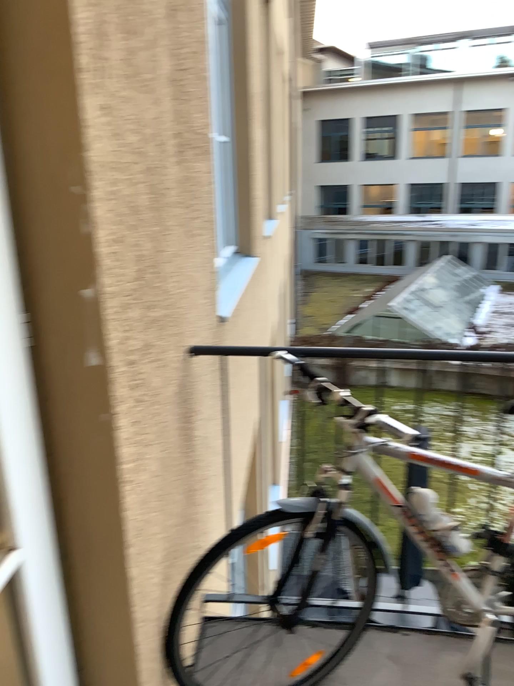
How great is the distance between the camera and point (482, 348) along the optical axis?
1787 millimetres

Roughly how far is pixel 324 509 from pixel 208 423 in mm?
734

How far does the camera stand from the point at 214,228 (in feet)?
12.0

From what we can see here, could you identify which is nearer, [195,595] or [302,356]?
[195,595]

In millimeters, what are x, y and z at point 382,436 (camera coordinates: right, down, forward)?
(334, 266, 1493)

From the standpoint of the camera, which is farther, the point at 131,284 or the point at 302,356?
the point at 302,356

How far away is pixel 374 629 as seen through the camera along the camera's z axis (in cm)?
200

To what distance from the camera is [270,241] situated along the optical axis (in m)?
4.51

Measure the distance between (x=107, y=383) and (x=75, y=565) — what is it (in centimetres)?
45

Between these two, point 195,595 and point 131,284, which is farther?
point 195,595

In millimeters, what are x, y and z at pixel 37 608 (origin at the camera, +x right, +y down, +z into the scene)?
(-429, 535, 1115)

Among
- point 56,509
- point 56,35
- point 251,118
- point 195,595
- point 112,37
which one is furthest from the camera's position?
point 251,118

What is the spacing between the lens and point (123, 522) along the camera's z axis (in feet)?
4.02

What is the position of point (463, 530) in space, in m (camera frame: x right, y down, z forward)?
(0.65, 0.62, 1.79)

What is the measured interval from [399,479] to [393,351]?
40 cm

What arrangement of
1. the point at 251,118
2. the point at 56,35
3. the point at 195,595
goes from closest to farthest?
the point at 56,35 < the point at 195,595 < the point at 251,118

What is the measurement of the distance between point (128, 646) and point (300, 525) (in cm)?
54

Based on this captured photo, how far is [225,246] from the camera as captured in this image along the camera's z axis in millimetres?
3830

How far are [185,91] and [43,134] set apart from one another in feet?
2.70

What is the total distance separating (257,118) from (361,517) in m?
3.33

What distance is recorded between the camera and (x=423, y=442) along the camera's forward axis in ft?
5.21

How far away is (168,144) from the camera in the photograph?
1.55 meters

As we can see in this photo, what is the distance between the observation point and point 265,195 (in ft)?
14.6
